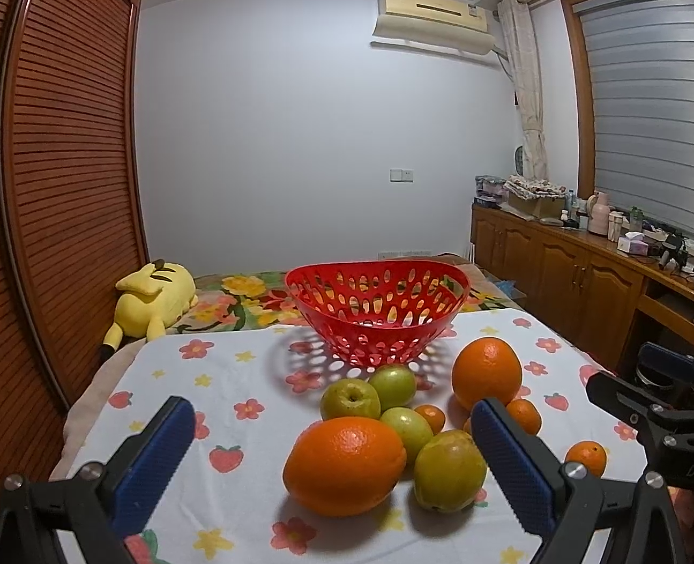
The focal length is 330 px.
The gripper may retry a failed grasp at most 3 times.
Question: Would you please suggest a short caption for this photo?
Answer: Robot grippers facing fruit and a basket

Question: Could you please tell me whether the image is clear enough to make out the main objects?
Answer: Yes, the image is reasonably clear and the main objects are easy to make out.

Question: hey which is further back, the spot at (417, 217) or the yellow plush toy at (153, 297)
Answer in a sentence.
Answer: The spot at (417, 217) is further away.

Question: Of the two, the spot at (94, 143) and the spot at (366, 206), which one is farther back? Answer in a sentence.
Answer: The farther one is the spot at (366, 206).

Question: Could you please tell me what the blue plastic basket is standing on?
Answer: The basket is actually red, and it is standing on a white cloth with a flower and strawberry print.

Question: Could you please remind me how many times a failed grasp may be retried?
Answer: A failed grasp may be retried at most 3 times.

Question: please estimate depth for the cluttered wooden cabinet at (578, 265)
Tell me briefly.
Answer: About 1.38 metres from the camera.

